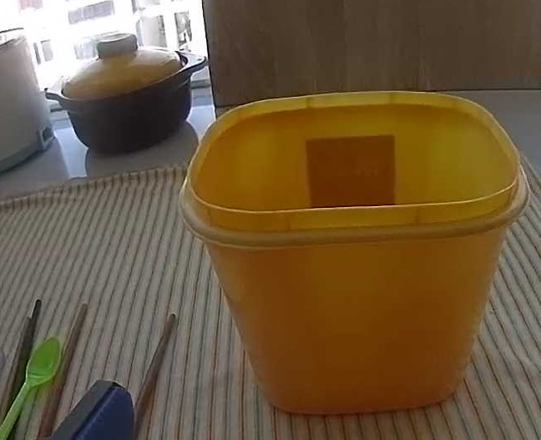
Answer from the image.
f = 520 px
**From the camera, how far is the empty yellow container located at 351,257?**
It's 187 mm away.

**Would you say the spot at 414,289 sits under 80 mm away from the camera? Answer yes or no.**
no

**How far is the empty yellow container located at 351,257 away from the spot at 104,155?**
I'd say 462 mm.

**Tell me how much more distant the spot at 104,155 is than the spot at 9,256.**
That's about 152 mm.

**Tell which is farther away: the spot at 133,78 or the green spoon located at 17,399.**
My answer is the spot at 133,78.

**How far is the spot at 376,415 from me, looking through this camera?**
Close to 263 mm.

